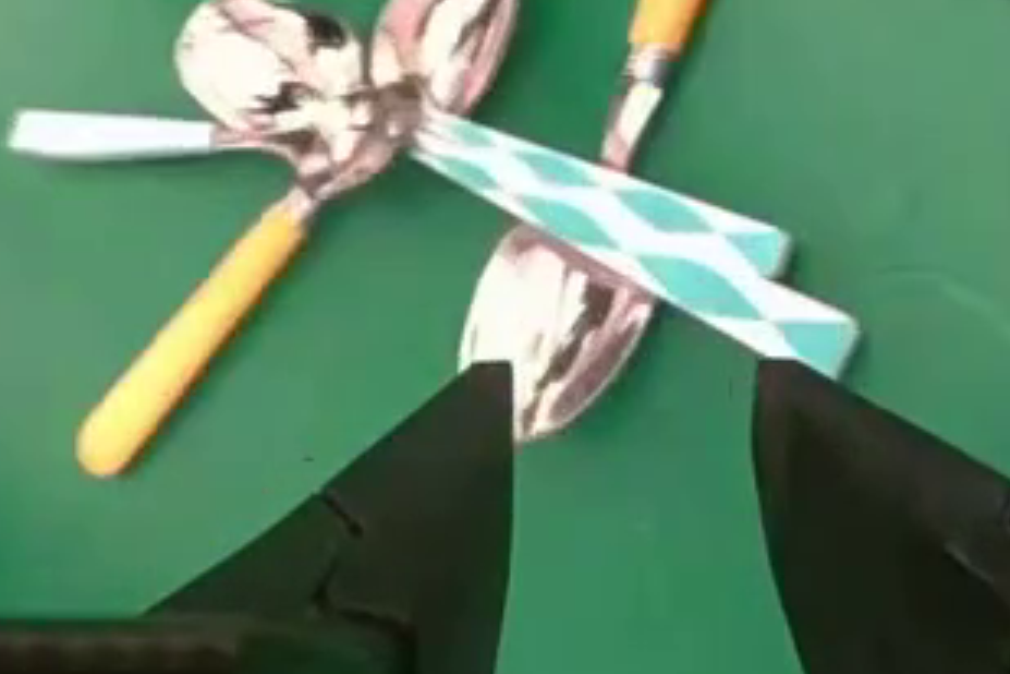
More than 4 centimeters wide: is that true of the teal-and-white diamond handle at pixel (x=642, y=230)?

no

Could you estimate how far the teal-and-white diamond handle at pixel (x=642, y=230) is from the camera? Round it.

approx. 23 centimeters

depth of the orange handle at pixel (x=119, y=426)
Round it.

approx. 29 centimeters

